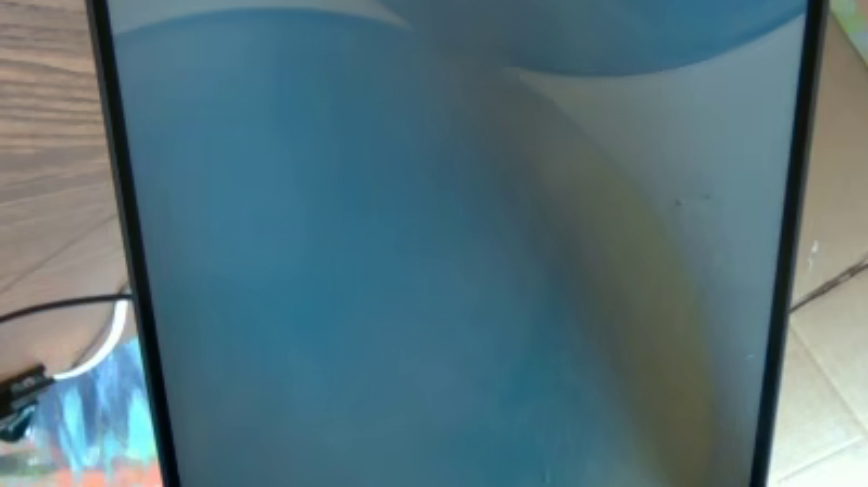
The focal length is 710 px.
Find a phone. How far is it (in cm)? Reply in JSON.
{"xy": [462, 126], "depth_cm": 7.1}
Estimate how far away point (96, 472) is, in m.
1.193
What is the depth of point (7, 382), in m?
0.570
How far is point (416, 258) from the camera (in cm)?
7.4
